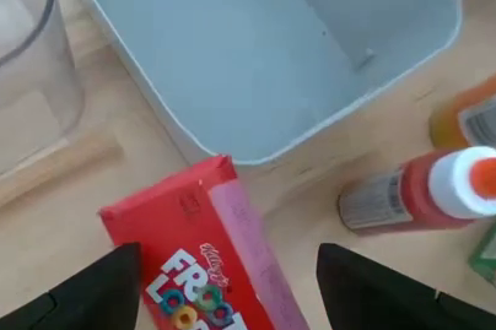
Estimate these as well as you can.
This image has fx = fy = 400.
Identify the direction, left or right, in which the small orange-capped bottle must move to be horizontally centred in the picture.
left

For the red carton at (219, 297) to end up at the small orange-capped bottle, does it shift right or left?
right

Image-space vertical direction needed to move the red carton at (219, 297) onto the small orange-capped bottle: up or down?
up

